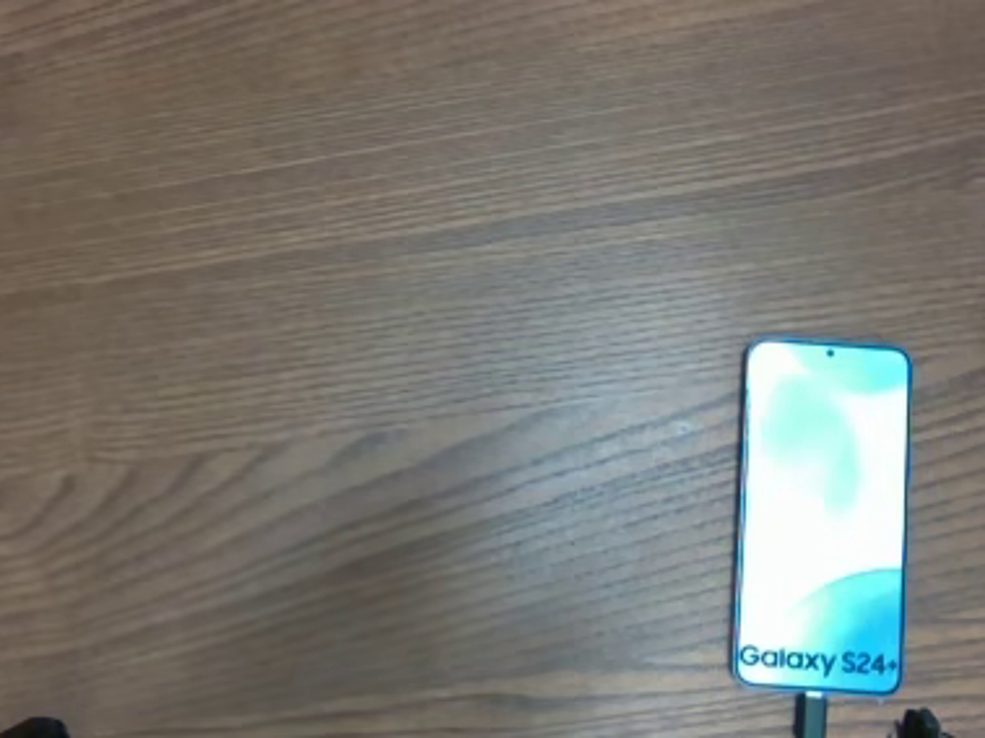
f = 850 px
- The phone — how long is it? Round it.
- 6 inches
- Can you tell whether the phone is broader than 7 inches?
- no
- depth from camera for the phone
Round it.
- 15 inches
